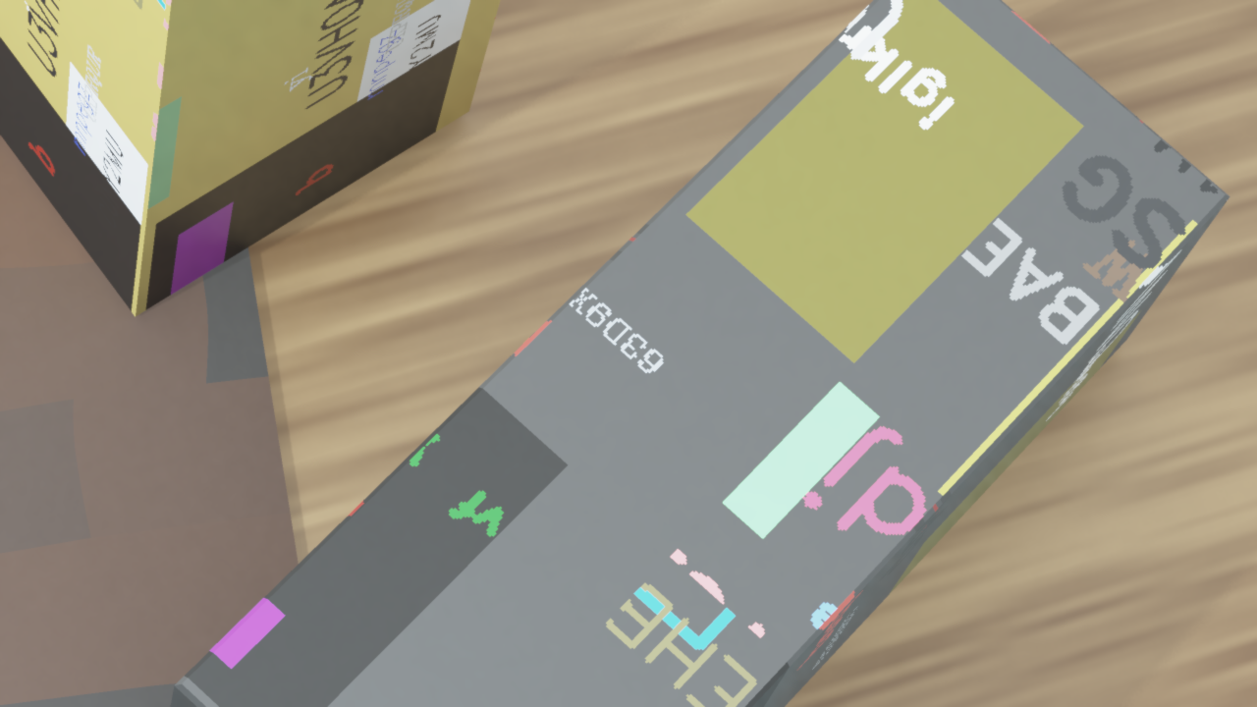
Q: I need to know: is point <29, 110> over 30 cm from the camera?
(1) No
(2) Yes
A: 2
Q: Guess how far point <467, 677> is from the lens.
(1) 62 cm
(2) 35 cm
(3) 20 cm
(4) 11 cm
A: 1
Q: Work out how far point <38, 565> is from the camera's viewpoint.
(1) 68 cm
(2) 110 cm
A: 1
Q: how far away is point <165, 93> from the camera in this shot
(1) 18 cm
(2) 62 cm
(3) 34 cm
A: 2
